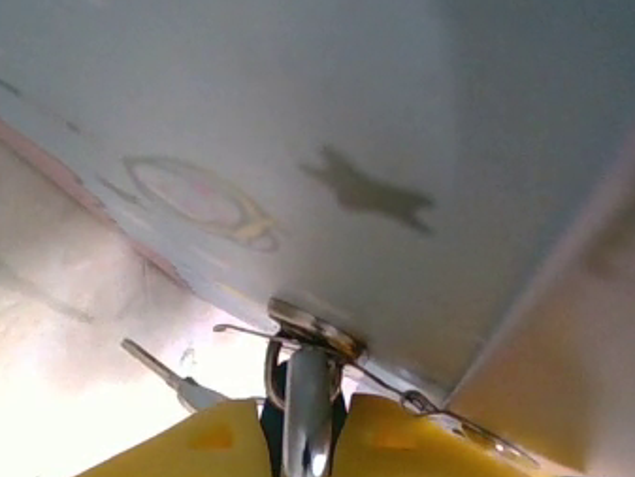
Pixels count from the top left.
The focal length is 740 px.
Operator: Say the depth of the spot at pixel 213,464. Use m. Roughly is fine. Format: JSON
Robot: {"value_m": 0.08}
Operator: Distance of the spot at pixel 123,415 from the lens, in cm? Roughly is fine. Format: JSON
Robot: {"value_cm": 17}
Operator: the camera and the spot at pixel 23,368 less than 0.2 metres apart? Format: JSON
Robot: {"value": true}
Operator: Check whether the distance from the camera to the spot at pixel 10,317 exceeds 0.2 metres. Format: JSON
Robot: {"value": false}
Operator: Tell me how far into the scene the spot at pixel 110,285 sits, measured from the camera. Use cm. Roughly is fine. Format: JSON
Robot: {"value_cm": 13}
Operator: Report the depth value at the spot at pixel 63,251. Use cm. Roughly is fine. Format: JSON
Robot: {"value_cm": 11}
